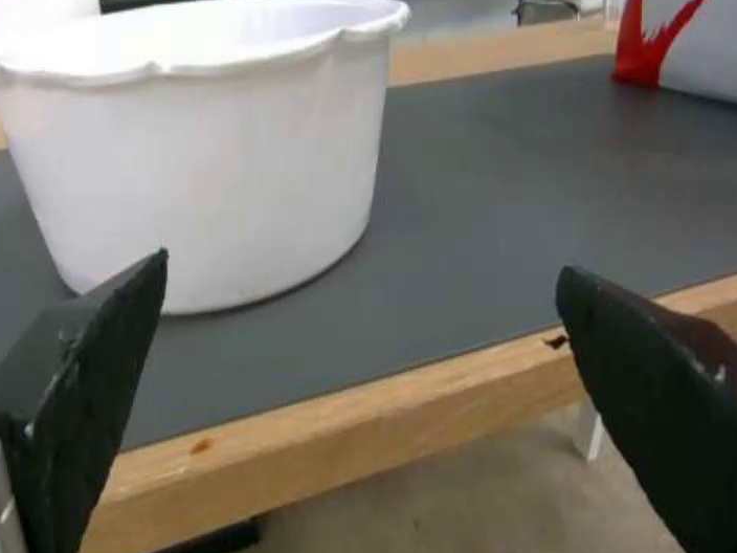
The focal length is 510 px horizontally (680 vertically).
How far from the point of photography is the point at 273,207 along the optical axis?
0.234 m

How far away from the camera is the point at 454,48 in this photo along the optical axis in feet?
2.541

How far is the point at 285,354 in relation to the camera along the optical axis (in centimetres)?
21.9

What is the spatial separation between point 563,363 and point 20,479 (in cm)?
19.8

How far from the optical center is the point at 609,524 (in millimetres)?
1127

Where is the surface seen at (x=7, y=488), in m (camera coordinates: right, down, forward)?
(-0.055, 0.024, 0.071)

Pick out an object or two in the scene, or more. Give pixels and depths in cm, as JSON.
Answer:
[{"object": "bowl", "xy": [196, 167], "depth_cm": 20.8}]

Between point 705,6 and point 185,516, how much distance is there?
19.80 inches

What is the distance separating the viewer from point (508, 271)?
0.884 ft

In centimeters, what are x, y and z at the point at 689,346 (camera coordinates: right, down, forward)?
(5.6, 0.9, 9.4)

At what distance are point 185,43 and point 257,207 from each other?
7.59 inches

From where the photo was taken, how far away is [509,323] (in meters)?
0.234

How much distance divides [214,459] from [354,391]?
2.25 inches

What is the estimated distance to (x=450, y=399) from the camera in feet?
0.659

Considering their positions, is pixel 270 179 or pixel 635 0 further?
pixel 635 0

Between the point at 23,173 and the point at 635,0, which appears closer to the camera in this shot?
the point at 23,173

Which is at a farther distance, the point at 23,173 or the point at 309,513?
the point at 309,513

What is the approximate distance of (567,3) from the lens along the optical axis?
2085 mm
